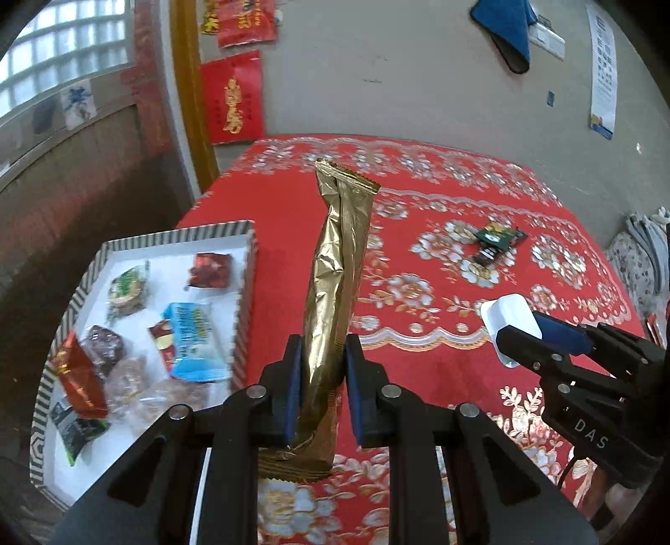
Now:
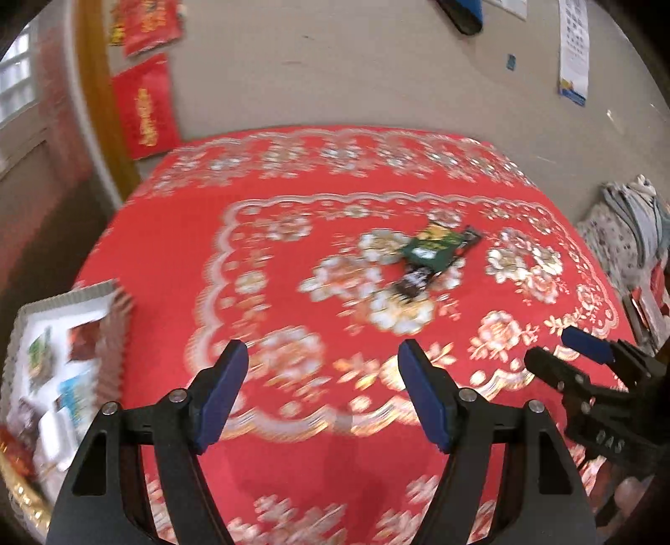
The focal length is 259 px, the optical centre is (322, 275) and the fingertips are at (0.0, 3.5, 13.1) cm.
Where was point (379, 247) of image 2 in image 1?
[459, 232]
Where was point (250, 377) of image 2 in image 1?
[381, 305]
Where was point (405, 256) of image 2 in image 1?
[477, 240]
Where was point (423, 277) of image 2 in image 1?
[492, 254]
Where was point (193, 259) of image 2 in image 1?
[306, 223]
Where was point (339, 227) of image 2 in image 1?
[428, 215]
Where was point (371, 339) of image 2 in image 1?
[463, 288]
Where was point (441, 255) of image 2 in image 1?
[503, 241]
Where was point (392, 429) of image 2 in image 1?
[485, 348]
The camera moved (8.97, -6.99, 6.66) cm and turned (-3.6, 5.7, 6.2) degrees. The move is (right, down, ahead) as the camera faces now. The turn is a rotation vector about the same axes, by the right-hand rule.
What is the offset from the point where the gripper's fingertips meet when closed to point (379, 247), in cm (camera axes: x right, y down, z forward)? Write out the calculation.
In image 1: (459, 232)
Lens distortion: too large to triangulate
Depth by eye ≈ 26.9 cm
Right of the camera ≈ 6.1 cm
Down from the camera ≈ -2.9 cm
Offset = (right, down, depth) - fingertips = (6.1, -2.9, 26.9) - (0.0, 3.5, 13.1) = (6.1, -6.4, 13.8) cm
Between the fingers? no
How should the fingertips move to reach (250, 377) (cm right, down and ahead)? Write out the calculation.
In image 1: (381, 305)
Lens distortion: too large to triangulate
Depth by eye ≈ 18.0 cm
Right of the camera ≈ -5.5 cm
Down from the camera ≈ 7.8 cm
Offset = (right, down, depth) - fingertips = (-5.5, 7.8, 18.0) - (0.0, 3.5, 13.1) = (-5.5, 4.3, 4.9) cm
Between the fingers? no
